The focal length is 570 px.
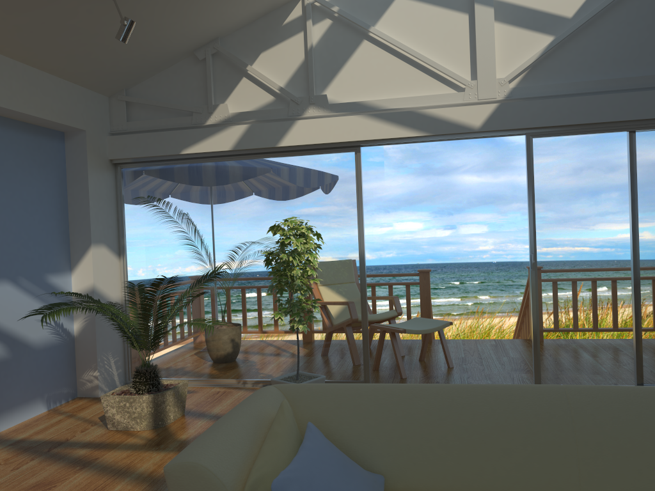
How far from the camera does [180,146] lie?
15.8ft

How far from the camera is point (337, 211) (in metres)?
4.67

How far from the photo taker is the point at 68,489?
294 cm

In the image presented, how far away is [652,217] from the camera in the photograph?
4146 millimetres

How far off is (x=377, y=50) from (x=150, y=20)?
174cm

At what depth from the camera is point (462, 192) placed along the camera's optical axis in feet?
35.5

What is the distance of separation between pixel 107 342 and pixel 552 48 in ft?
14.0

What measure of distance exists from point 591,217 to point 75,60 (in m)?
4.00

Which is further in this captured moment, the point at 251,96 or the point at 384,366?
the point at 384,366

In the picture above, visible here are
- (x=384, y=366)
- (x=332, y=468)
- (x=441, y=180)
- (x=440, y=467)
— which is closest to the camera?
(x=332, y=468)

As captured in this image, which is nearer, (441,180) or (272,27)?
(272,27)

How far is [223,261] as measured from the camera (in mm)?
4882

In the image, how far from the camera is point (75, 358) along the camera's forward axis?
186 inches

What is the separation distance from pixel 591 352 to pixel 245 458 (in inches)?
133

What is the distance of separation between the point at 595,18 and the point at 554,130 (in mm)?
873

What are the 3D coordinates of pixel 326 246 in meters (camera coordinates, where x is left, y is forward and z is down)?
(0.01, 4.69, 0.01)

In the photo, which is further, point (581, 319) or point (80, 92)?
point (80, 92)

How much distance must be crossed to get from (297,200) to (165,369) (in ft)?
6.25

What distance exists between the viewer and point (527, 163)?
4.29m

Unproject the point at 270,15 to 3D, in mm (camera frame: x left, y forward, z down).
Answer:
(476, 4716, -1917)

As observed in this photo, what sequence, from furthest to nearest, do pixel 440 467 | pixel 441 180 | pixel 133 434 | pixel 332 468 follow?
pixel 441 180 → pixel 133 434 → pixel 440 467 → pixel 332 468

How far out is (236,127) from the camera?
4696 mm

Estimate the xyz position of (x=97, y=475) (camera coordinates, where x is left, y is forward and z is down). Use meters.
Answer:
(1.25, 3.09, 1.26)
